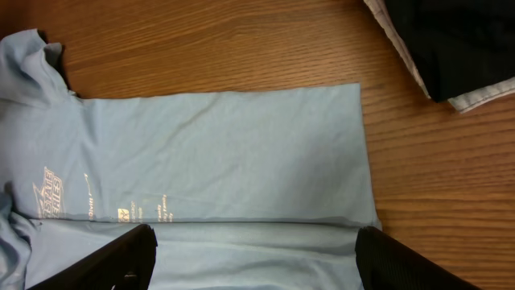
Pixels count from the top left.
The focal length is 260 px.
Operator: What's the fingertip-to-target distance if the target is the black garment at (456, 32)?
Robot: 172 mm
